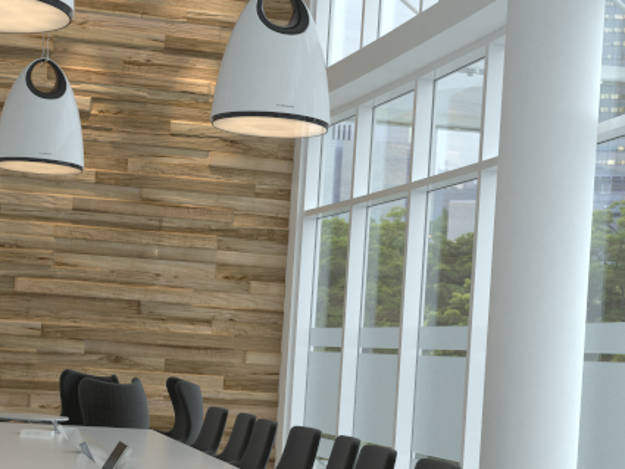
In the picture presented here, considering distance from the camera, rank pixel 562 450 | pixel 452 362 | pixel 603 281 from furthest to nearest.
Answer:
pixel 452 362, pixel 603 281, pixel 562 450

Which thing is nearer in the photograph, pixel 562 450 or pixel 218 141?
pixel 562 450

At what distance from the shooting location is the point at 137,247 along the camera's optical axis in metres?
15.6

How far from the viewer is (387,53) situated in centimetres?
1272

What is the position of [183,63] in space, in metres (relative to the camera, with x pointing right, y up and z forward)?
(-1.56, 2.04, 15.90)

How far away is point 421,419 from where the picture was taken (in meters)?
12.5

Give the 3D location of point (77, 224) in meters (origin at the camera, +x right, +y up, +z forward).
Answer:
(-2.79, 0.12, 15.44)

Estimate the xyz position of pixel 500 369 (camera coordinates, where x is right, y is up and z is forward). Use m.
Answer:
(1.27, -0.92, 8.83)

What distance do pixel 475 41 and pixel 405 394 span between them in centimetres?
341

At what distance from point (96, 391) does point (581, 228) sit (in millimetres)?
4522

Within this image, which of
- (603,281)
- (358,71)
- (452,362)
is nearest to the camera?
(603,281)

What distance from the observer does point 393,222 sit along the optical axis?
13.6 meters

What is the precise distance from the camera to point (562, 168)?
8.84m

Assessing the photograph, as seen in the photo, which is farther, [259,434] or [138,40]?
[138,40]

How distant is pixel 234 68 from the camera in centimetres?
941

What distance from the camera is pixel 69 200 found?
50.6 ft

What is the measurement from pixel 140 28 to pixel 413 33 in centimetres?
478

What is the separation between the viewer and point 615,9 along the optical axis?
9.71 metres

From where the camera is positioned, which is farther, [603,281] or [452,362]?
[452,362]

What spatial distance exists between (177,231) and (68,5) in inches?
357

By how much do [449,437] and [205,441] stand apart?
2.49 m

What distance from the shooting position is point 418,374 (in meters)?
12.6

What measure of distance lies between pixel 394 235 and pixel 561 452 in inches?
202
